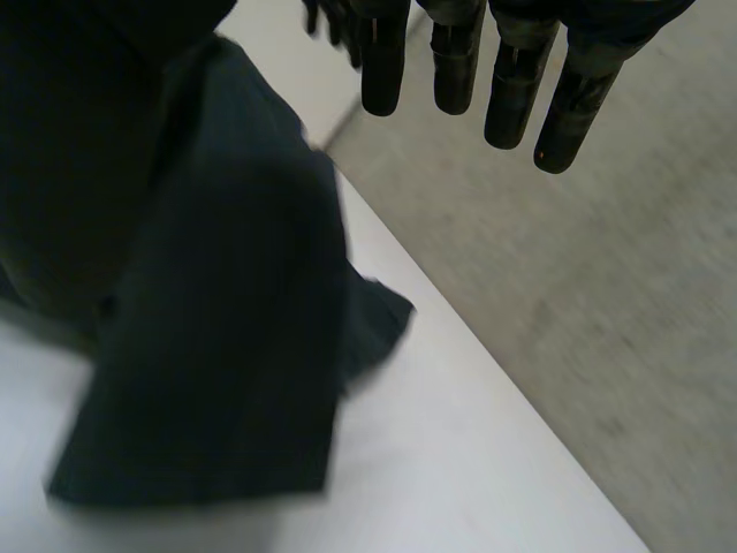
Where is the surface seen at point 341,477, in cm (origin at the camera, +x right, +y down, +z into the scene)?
(-1.7, 14.7, 32.4)

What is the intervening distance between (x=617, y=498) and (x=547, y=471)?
0.152 metres

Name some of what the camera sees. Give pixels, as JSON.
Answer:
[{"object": "garment", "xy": [209, 347]}]

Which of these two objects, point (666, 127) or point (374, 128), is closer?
point (666, 127)

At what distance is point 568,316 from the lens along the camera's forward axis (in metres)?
0.683

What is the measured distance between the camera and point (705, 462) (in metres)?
0.563

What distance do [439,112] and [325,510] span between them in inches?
29.86

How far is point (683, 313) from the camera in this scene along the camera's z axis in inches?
23.46

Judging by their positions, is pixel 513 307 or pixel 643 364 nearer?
pixel 643 364

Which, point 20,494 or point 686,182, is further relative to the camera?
point 686,182

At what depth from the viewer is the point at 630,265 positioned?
25.20 inches

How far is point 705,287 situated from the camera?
585mm

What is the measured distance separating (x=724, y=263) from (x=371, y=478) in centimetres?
53.9

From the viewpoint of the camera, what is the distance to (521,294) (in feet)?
2.397

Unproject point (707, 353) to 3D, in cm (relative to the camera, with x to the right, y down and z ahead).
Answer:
(43.9, 10.3, 57.5)

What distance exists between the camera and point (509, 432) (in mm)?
563

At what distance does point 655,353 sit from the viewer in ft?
1.999

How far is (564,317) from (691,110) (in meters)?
0.333
